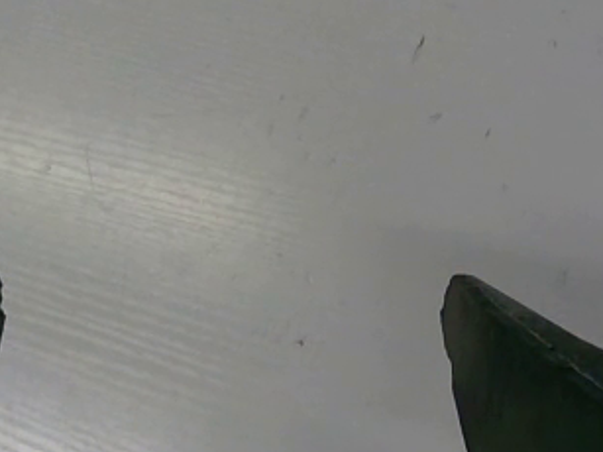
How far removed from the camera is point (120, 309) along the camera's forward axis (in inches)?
11.85

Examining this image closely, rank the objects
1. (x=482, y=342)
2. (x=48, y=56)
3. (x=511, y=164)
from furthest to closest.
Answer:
(x=48, y=56), (x=511, y=164), (x=482, y=342)

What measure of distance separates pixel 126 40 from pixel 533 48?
164 mm

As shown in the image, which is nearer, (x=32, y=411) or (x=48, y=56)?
(x=32, y=411)

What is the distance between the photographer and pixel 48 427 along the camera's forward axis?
0.975 ft

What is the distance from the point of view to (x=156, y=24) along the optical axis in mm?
321

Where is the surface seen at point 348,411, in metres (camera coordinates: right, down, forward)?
(0.016, 0.066, 0.281)

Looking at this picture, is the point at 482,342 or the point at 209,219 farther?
the point at 209,219

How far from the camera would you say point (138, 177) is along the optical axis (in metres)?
0.309

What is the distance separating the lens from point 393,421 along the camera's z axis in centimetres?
27.8

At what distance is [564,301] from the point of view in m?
0.277

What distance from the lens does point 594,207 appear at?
0.281 m

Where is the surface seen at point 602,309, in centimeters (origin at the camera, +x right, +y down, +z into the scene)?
(10.3, 2.9, 27.5)

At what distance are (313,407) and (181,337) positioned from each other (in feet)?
0.185

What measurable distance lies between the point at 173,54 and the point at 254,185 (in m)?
0.068

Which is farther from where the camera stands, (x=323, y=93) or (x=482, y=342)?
(x=323, y=93)

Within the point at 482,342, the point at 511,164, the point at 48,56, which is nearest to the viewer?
the point at 482,342

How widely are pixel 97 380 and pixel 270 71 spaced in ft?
0.457

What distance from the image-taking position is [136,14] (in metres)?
0.323

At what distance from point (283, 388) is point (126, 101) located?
13.3 cm

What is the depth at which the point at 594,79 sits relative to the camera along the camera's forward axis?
0.289 m

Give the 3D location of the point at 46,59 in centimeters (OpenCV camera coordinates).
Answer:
(-11.1, -7.2, 32.6)

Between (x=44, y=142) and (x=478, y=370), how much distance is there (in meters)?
0.242
